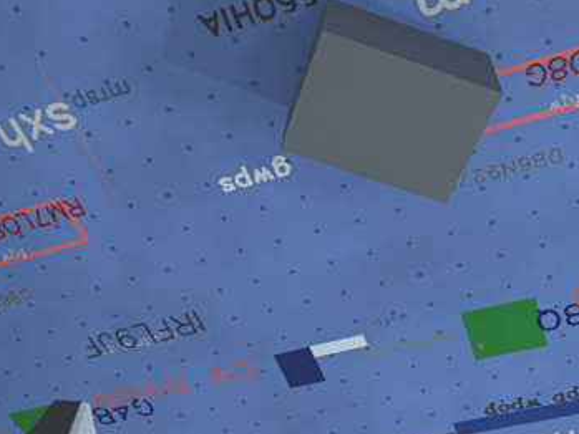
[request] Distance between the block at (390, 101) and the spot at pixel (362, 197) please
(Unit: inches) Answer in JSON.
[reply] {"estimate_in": 2.6}
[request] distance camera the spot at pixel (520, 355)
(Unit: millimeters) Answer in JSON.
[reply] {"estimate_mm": 323}
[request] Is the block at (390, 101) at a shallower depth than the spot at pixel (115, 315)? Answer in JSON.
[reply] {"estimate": true}
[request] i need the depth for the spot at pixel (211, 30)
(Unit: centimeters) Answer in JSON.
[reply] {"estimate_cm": 25.2}
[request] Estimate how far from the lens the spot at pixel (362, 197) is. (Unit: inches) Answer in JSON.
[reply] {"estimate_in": 11.2}
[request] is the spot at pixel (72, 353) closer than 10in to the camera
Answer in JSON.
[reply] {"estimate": false}
